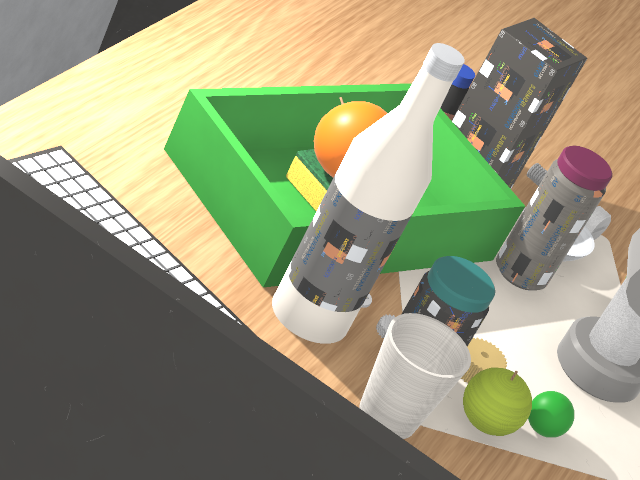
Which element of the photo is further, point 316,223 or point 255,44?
point 255,44

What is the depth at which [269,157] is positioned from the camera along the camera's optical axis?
176.1cm

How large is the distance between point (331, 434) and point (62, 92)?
64.7 centimetres

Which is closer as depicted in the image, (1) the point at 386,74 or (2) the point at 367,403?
(2) the point at 367,403

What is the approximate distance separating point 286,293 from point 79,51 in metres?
1.668

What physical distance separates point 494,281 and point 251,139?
11.26 inches

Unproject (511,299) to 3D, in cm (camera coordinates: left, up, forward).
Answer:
(-19.3, -6.0, 174.2)

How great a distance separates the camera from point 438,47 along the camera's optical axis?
1.428 meters

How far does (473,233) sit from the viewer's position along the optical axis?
1.726 metres

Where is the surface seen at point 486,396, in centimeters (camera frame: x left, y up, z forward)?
(-14.7, -13.9, 152.7)

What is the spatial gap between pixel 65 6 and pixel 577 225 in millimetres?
1470

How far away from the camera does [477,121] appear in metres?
1.807

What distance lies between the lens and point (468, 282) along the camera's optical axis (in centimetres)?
151.5

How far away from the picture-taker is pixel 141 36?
1.849m

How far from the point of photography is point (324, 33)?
6.608 feet

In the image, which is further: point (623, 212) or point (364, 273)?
point (623, 212)

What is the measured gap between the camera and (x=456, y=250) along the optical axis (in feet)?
5.680
